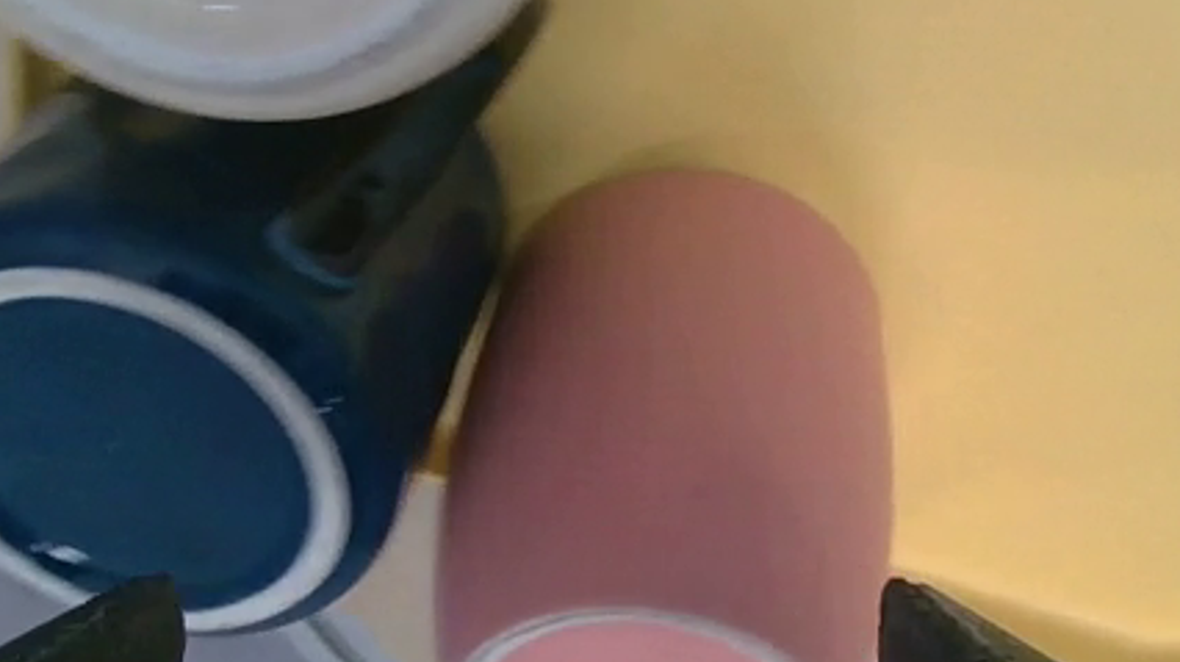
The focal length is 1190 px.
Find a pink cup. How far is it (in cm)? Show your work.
Position in the image: (657, 450)
Opposite edges: (446, 487), (890, 531)
Size in the image = sqrt((890 - 446)**2 + (531 - 487)**2) = 446 px
Actual size ~ 7.0 cm
Distance = focal length * actual size / size in the image = 1190 * 7.0 / 446 = 18.7 cm
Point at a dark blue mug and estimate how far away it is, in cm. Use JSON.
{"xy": [134, 397], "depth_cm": 16.7}
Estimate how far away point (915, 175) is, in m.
0.22
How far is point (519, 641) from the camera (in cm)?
16.3
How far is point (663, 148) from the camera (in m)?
0.23
